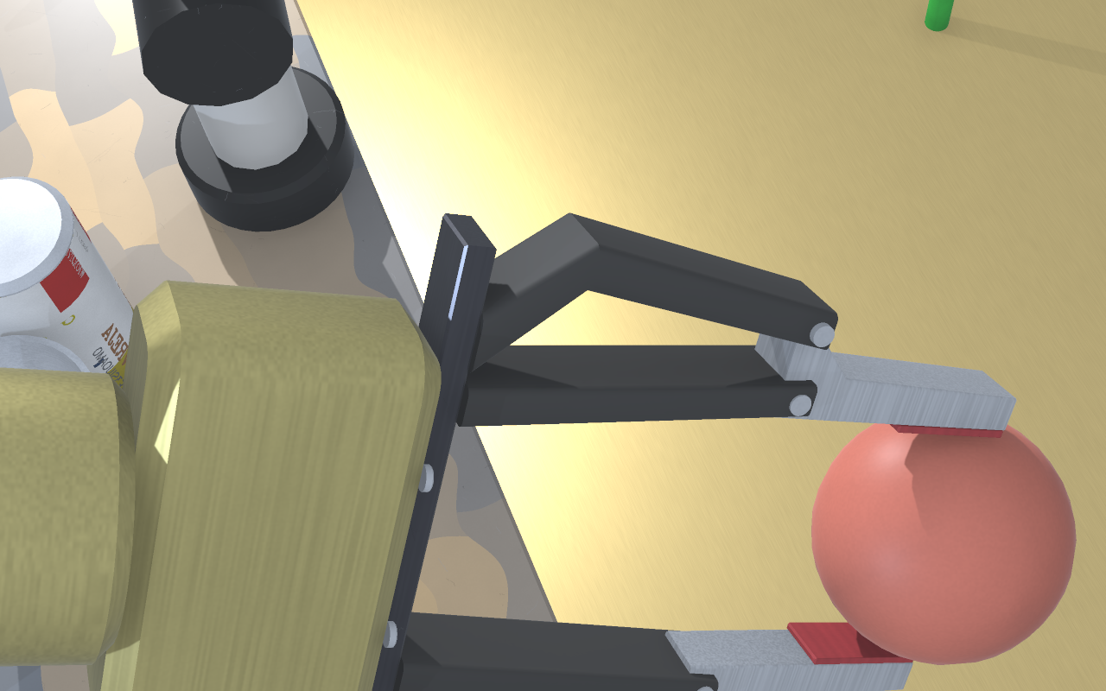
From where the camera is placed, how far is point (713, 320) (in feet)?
0.94

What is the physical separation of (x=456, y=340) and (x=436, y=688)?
0.07m

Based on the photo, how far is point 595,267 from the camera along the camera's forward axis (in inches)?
10.75

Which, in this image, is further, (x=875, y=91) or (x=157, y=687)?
(x=875, y=91)

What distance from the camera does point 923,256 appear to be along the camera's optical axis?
168.8 centimetres

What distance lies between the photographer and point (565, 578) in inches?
60.63

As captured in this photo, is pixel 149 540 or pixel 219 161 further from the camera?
pixel 219 161

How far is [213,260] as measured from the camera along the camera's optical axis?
2.761 ft

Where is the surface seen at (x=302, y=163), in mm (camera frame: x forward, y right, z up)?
(825, -133, 97)

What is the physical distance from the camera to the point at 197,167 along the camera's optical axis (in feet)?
2.72

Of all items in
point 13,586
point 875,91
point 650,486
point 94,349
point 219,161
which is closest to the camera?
point 13,586

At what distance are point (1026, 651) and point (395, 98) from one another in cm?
93.8

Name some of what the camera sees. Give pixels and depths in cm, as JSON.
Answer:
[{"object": "can", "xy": [58, 279], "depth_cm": 71.1}]

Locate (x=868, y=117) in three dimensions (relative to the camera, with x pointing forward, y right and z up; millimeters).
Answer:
(1781, 362, 262)

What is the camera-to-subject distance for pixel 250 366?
0.25 metres

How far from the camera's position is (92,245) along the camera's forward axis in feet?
2.44

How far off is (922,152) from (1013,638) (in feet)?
4.88

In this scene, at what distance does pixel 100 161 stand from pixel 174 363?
668 mm
